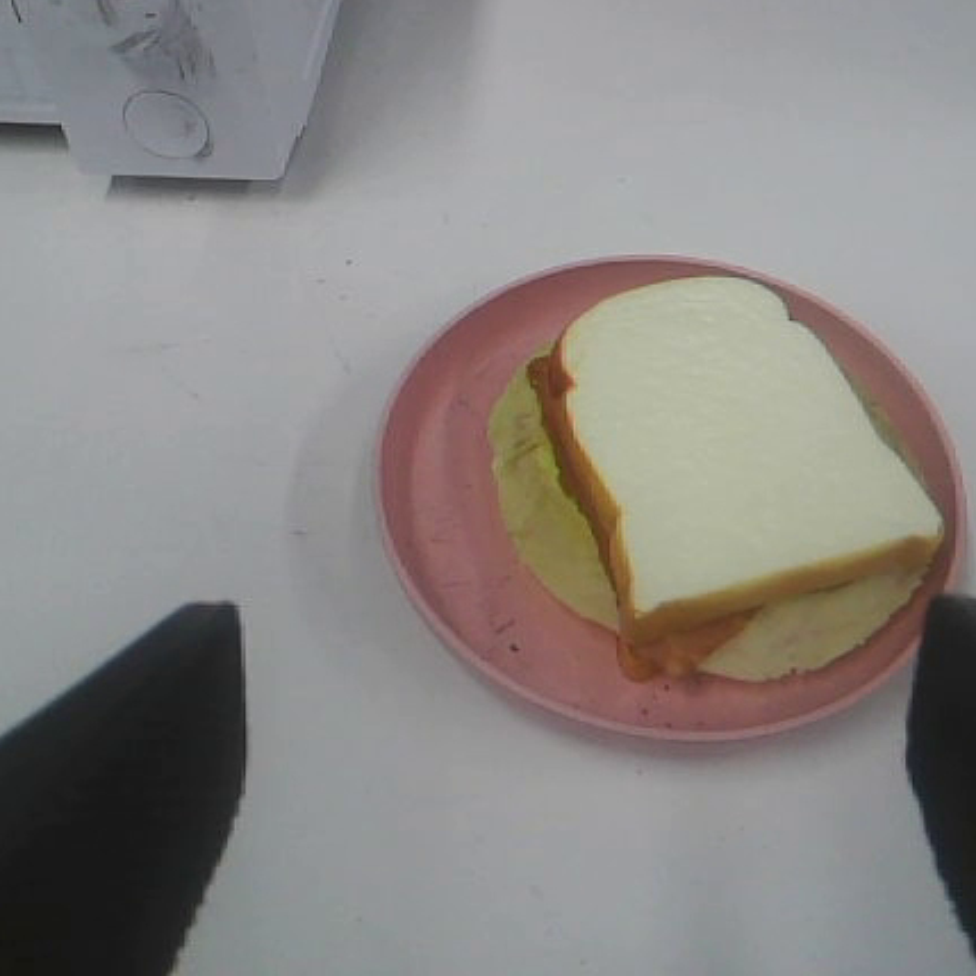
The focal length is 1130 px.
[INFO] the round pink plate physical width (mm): 203
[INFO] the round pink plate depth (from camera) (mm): 393
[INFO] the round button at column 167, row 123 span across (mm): 35
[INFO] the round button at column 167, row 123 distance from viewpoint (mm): 491
